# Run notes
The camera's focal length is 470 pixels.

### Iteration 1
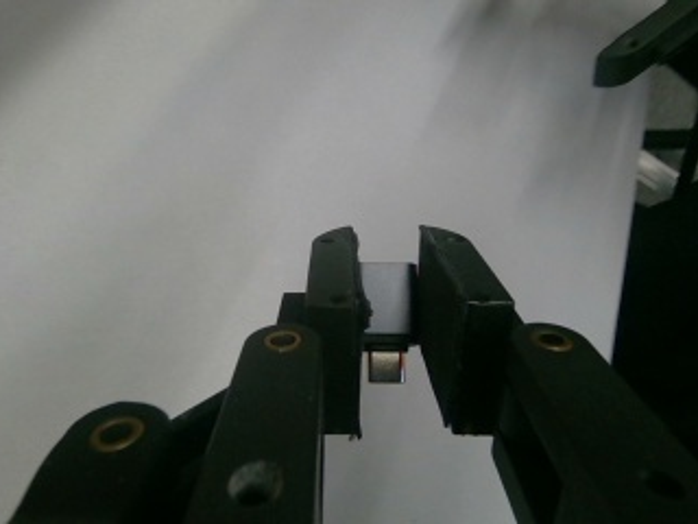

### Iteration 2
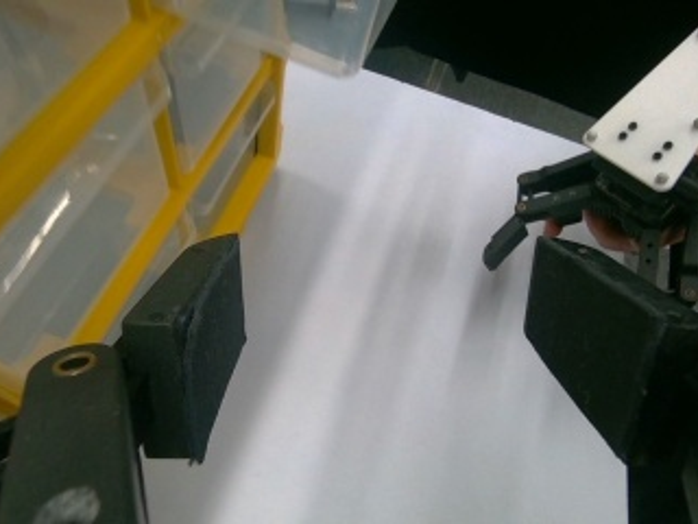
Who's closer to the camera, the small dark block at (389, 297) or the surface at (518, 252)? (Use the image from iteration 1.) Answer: the small dark block at (389, 297)
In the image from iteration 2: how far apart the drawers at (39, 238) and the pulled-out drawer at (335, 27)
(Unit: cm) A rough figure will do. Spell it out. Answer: twelve centimetres
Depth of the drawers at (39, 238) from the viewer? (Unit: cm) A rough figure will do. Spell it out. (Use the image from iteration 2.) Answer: fifteen centimetres
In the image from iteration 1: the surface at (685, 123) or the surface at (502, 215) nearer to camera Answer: the surface at (502, 215)
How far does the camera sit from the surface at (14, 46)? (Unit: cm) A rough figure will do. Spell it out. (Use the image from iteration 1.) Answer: seventeen centimetres
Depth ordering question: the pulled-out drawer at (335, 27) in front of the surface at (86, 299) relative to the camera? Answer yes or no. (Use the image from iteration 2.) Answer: yes
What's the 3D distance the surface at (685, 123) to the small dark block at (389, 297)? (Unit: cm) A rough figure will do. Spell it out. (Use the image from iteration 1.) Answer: one hundred sixty-two centimetres
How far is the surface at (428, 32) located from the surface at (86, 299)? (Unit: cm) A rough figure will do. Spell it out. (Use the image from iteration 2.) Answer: one hundred twenty-nine centimetres
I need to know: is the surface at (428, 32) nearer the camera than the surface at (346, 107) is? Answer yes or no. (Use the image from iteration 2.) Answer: no
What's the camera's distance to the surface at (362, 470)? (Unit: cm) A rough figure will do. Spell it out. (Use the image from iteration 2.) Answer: thirty-one centimetres
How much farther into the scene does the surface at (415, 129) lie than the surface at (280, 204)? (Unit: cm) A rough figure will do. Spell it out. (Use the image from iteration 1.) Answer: three centimetres
